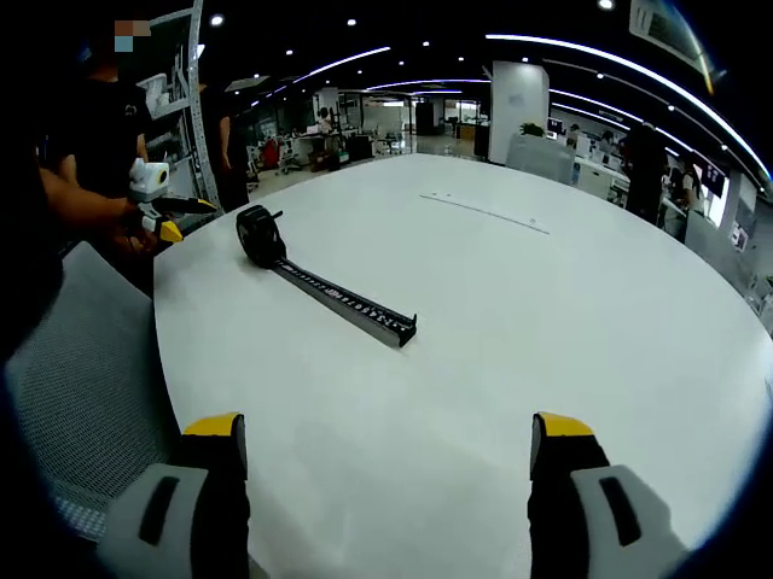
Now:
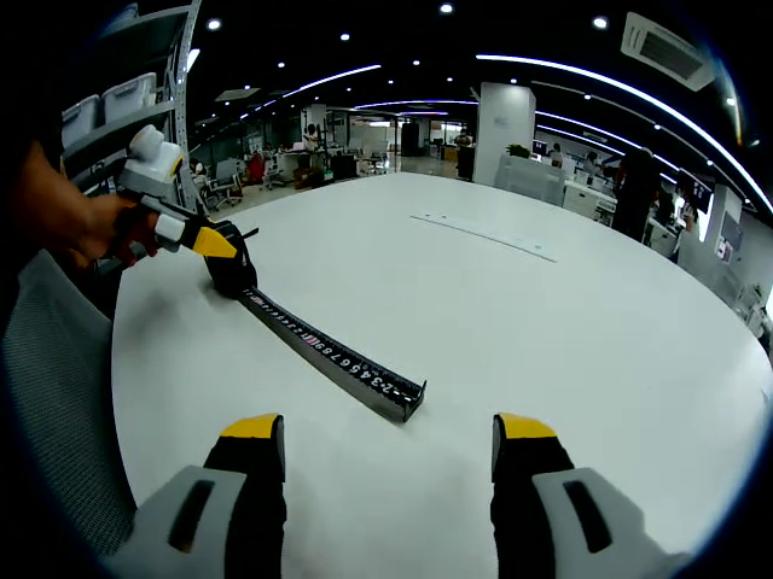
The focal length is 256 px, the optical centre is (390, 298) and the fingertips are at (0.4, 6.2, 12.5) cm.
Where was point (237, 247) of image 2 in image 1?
[268, 226]
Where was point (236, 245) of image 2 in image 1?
[267, 224]
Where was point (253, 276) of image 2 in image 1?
[282, 249]
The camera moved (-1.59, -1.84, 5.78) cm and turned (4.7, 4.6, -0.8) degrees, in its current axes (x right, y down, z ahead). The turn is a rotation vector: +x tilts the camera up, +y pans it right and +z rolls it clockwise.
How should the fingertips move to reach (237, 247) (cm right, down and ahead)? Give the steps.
In image 1: (268, 226)
Lens distortion: too large to triangulate
Estimated depth ≈ 25.0 cm
Right of the camera ≈ -17.5 cm
Down from the camera ≈ -5.8 cm
From the fingertips = (right, down, depth) - fingertips = (-17.5, -5.8, 25.0) - (0.4, 6.2, 12.5) = (-17.9, -12.0, 12.5) cm
Would the fingertips close on that exact spot? no
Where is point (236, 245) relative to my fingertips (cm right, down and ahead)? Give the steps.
In image 1: (267, 224)
Lens distortion: too large to triangulate
Estimated depth ≈ 24.9 cm
Right of the camera ≈ -17.6 cm
Down from the camera ≈ -6.1 cm
From the fingertips = (right, down, depth) - fingertips = (-17.6, -6.1, 24.9) - (0.4, 6.2, 12.5) = (-18.0, -12.3, 12.4) cm
Would the fingertips close on that exact spot? no
